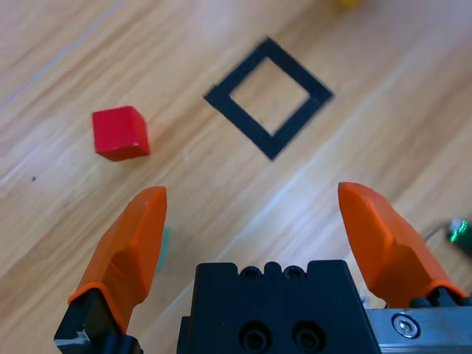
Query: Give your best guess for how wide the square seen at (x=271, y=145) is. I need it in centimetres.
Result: 9.7 centimetres
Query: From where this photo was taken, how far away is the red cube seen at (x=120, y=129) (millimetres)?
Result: 268 millimetres
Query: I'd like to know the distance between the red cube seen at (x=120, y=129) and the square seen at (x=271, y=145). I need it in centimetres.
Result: 14.9 centimetres
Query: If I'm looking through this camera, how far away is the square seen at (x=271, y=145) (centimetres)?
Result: 30.5 centimetres
